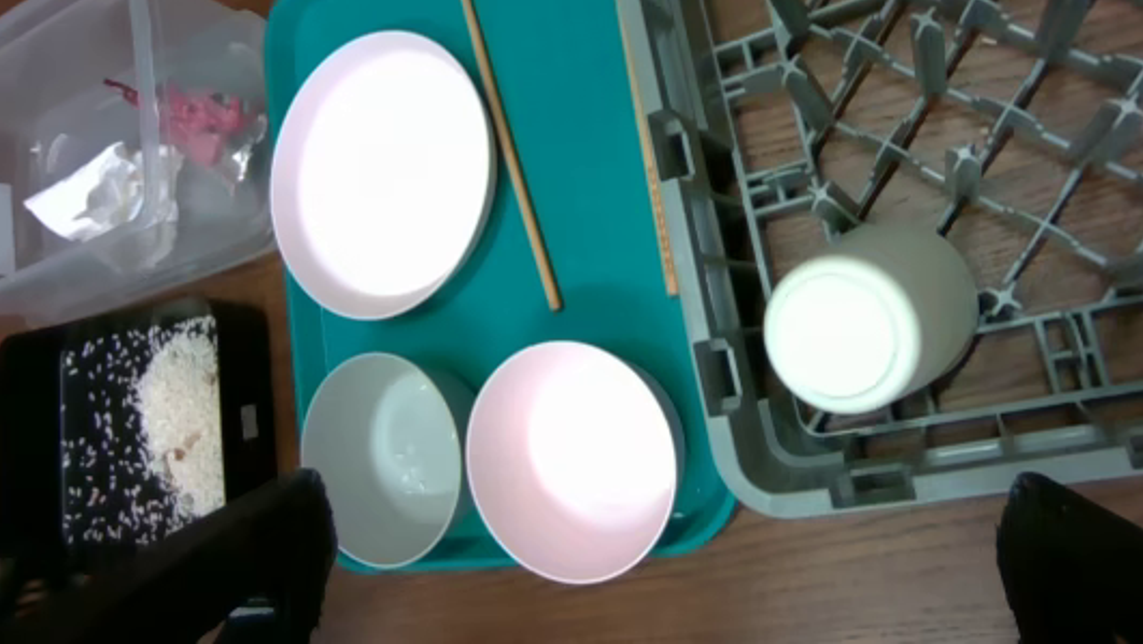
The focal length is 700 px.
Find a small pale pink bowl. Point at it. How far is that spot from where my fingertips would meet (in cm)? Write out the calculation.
Where the fingertips would meet: at (661, 510), depth ~ 9.5 cm
Small pale pink bowl: at (571, 457), depth ~ 39.0 cm
Forward = object depth - fingertip depth = 39.0 - 9.5 = 29.5 cm
Right of the fingertips ~ -5.1 cm
Down from the fingertips ~ 7.9 cm
Distance = sqrt(forward**2 + right**2 + down**2) = sqrt(29.5**2 + (-5.1)**2 + 7.9**2) = 31.0 cm
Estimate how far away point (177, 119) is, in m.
0.429
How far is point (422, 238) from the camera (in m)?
0.449
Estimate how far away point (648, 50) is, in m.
0.292
